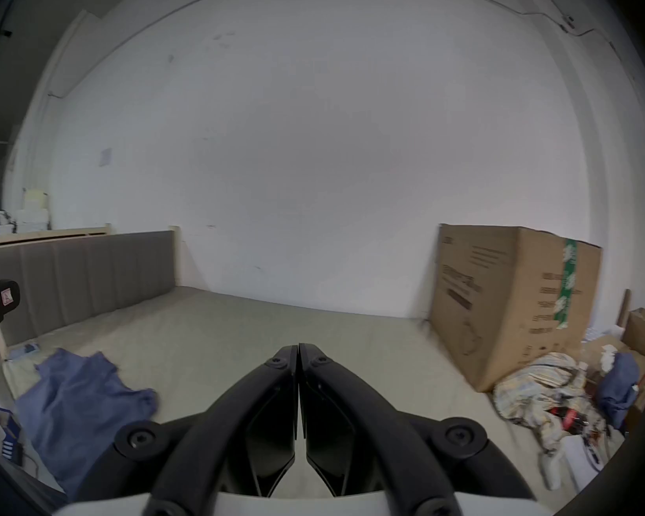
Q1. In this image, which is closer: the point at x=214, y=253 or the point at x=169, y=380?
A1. The point at x=169, y=380

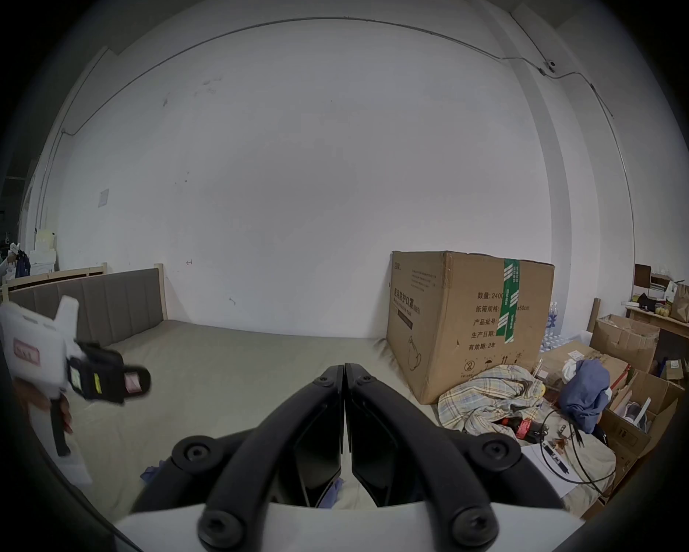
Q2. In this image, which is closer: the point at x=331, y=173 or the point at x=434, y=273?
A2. The point at x=434, y=273

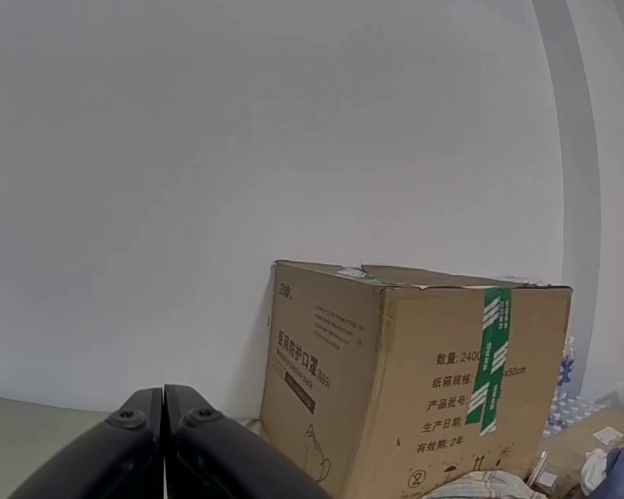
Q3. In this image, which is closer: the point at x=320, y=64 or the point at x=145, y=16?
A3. The point at x=145, y=16

